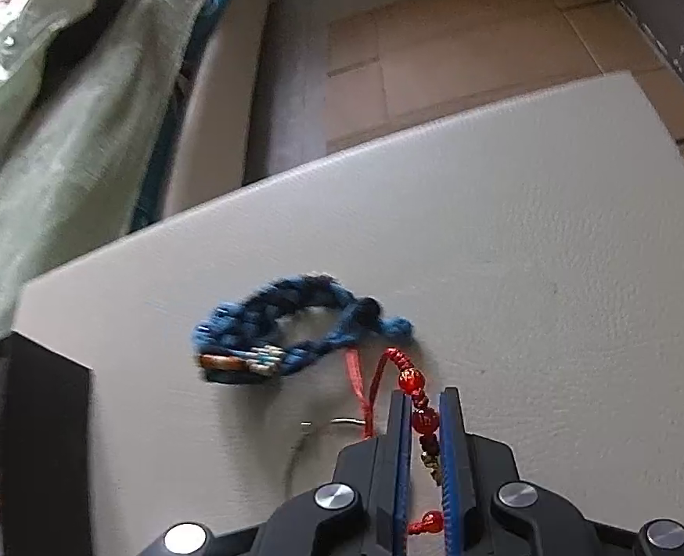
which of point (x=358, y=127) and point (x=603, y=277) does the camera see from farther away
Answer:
Point (x=358, y=127).
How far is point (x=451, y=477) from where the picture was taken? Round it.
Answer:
~0.09 m.
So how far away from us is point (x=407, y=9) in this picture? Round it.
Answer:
~1.08 m.
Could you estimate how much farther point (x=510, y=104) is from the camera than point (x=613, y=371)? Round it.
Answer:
~0.07 m.
